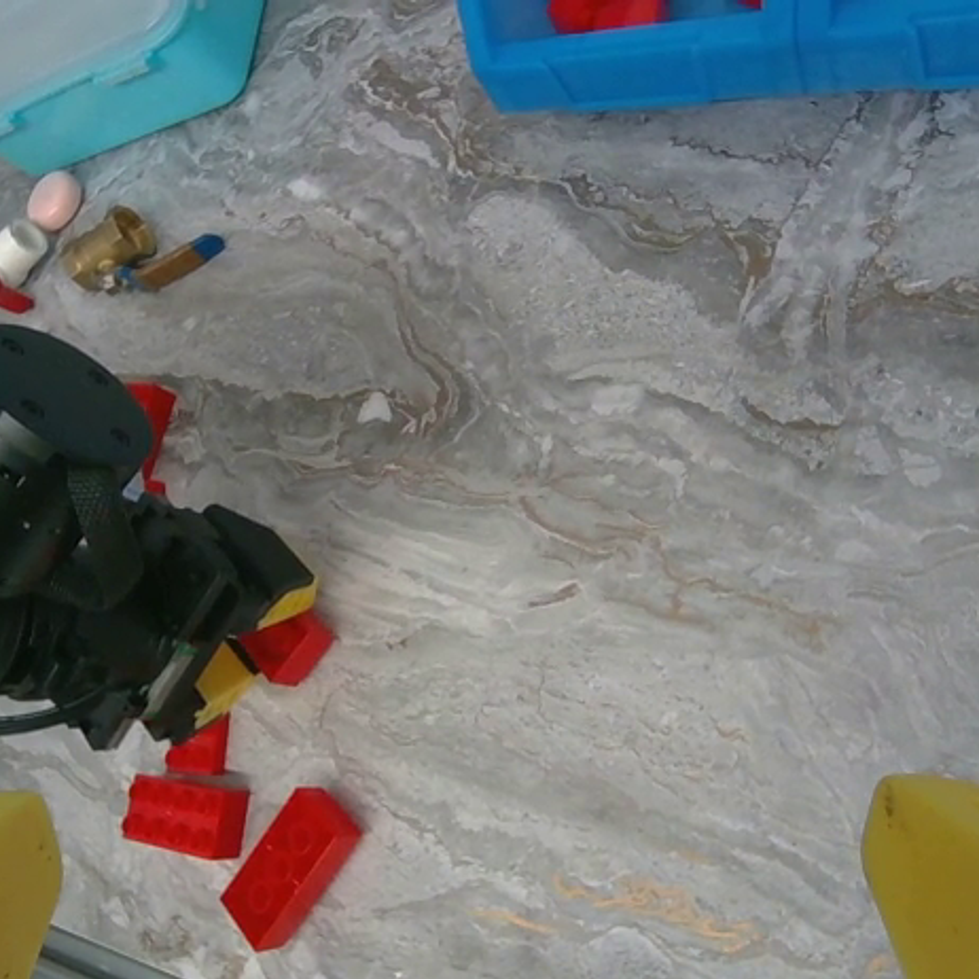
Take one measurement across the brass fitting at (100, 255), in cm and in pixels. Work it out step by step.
Physical size ≈ 6.5 cm
Opposite edges: (72, 278), (145, 221)
Size in the image = sqrt((145 - 72)^2 + (278 - 221)^2) = 93 px
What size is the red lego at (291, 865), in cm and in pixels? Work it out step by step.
Physical size ≈ 6.8 cm
Opposite edges: (244, 934), (336, 802)
Size in the image = sqrt((336 - 244)^2 + (934 - 802)^2) = 161 px
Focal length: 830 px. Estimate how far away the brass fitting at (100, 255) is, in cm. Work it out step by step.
Depth = focal length * physical size / size in the image = 830 * 6.5 / 93 = 58.0 cm
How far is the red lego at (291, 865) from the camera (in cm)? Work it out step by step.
Depth = focal length * physical size / size in the image = 830 * 6.8 / 161 = 35.1 cm
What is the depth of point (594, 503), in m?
0.36
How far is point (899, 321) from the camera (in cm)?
31.9
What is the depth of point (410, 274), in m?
0.46
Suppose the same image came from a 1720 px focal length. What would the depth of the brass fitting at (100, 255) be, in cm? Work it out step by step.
Depth = focal length * physical size / size in the image = 1720 * 6.5 / 93 = 120.2 cm
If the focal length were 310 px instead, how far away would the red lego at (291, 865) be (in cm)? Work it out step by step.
Depth = focal length * physical size / size in the image = 310 * 6.8 / 161 = 13.1 cm
